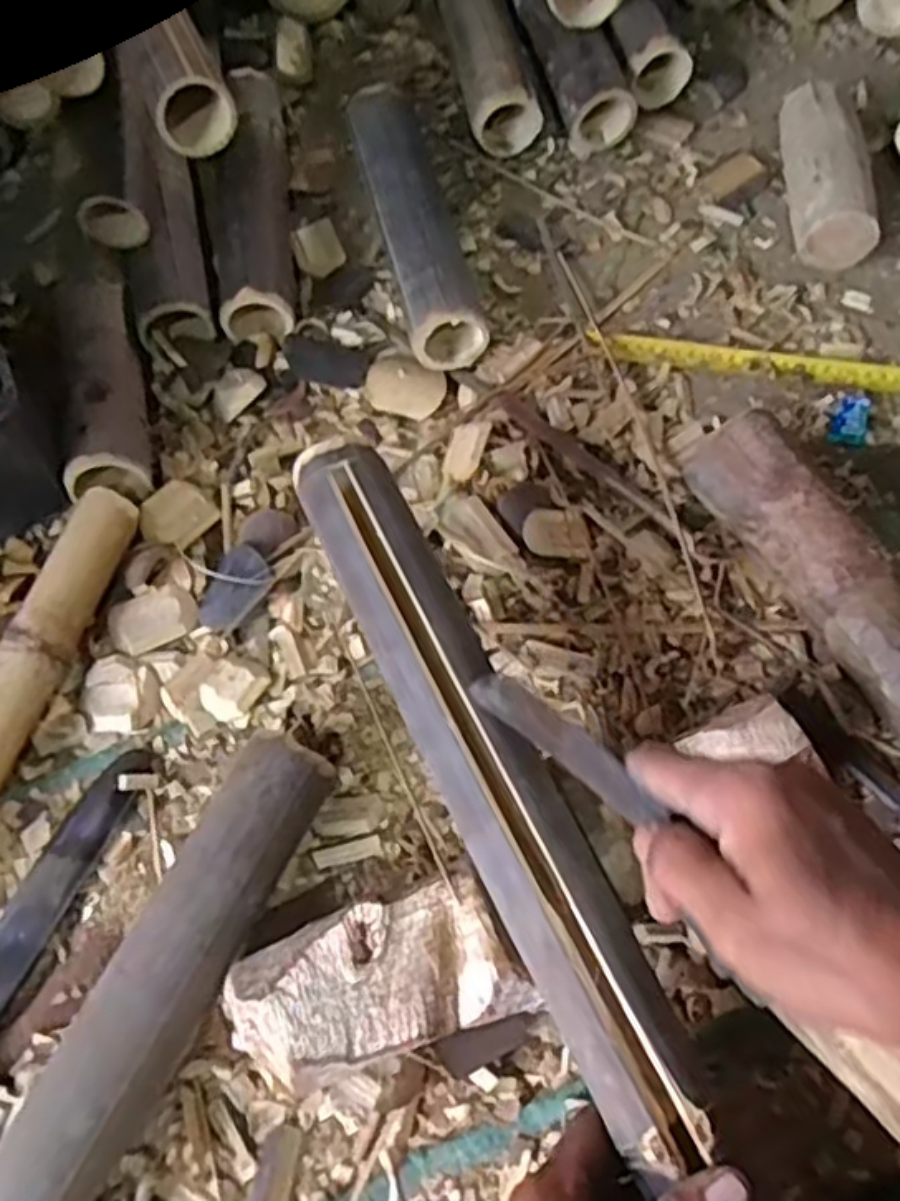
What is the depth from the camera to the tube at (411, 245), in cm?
72.7
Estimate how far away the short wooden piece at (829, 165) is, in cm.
73.2
